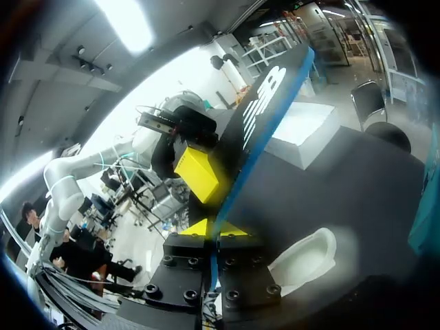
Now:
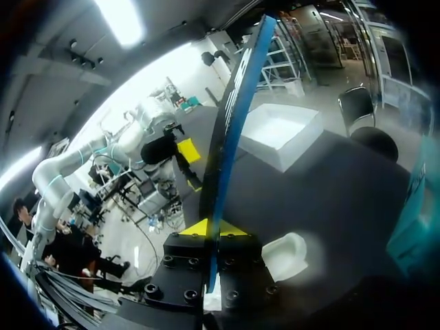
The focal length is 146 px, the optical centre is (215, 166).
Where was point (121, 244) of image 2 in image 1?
[133, 248]
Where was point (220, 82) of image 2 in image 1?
[230, 85]
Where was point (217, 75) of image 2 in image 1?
[227, 79]
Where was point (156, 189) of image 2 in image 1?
[170, 193]
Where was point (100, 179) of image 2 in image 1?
[112, 184]
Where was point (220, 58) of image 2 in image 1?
[229, 61]
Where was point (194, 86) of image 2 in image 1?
[205, 90]
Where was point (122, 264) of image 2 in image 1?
[134, 268]
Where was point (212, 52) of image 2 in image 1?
[221, 56]
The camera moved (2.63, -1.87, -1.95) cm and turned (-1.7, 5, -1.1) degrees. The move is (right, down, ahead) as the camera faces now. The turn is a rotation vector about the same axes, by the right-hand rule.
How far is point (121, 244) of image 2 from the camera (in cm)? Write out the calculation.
In image 1: (133, 248)
Lens distortion: too large to triangulate
Depth by eye ≈ 189.5 cm
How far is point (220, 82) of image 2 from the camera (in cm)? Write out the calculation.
In image 1: (230, 85)
Lens distortion: too large to triangulate
Depth by eye ≈ 436.5 cm
